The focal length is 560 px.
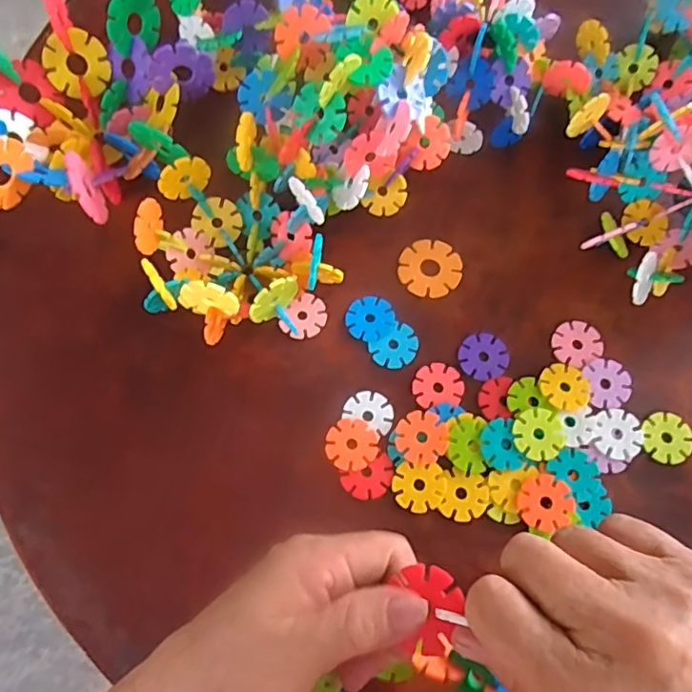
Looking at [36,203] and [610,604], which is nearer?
[610,604]

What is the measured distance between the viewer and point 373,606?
209mm

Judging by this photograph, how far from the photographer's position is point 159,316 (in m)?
0.372

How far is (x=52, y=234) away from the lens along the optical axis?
394mm

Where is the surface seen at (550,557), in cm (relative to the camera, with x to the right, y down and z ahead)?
(6.9, 7.1, 19.0)

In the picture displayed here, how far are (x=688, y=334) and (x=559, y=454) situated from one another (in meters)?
0.127

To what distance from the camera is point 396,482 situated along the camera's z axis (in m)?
0.339

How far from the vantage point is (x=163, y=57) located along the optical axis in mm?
357

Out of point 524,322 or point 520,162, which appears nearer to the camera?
point 524,322

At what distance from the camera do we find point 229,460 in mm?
345

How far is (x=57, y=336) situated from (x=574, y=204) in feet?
1.205

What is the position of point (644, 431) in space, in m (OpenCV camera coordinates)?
(0.185, 0.053, 0.348)

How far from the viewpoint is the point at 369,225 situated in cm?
40.0

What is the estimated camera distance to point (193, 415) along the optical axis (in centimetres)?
35.2

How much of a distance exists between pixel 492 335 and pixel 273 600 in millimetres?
227

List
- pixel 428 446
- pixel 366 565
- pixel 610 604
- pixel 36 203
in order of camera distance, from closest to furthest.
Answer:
pixel 610 604 < pixel 366 565 < pixel 428 446 < pixel 36 203

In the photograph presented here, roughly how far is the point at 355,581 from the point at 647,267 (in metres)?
0.255

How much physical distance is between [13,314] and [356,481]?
0.833ft

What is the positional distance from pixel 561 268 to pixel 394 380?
0.143 m

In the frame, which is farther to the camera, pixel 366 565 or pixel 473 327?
pixel 473 327

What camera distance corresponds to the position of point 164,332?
37.0cm

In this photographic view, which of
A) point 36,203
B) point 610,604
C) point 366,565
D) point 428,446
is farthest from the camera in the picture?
point 36,203

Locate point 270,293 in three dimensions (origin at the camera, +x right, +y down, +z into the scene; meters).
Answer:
(-0.041, -0.029, 0.305)
